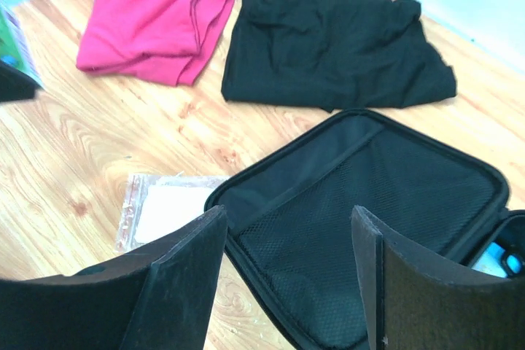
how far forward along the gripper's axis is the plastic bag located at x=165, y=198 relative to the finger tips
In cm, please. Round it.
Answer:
Approximately 13 centimetres
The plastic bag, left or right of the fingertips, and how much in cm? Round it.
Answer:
15 centimetres to the left
